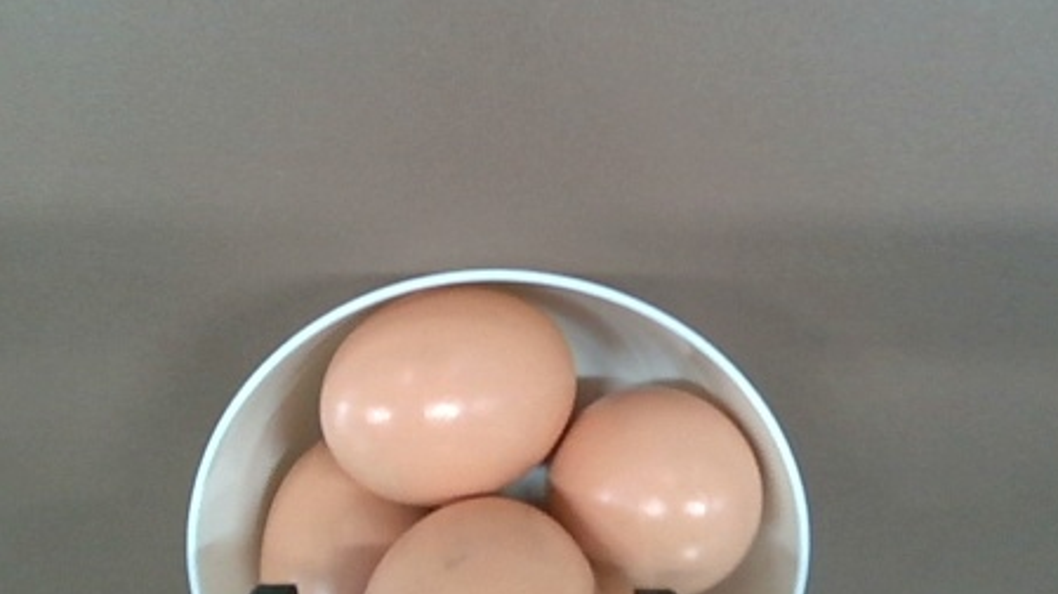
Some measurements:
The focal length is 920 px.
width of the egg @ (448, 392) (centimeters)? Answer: 4.8 centimeters
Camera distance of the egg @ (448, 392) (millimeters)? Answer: 163 millimeters
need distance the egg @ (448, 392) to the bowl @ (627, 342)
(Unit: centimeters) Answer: 4.5 centimeters
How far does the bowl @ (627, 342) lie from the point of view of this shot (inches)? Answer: 7.5 inches
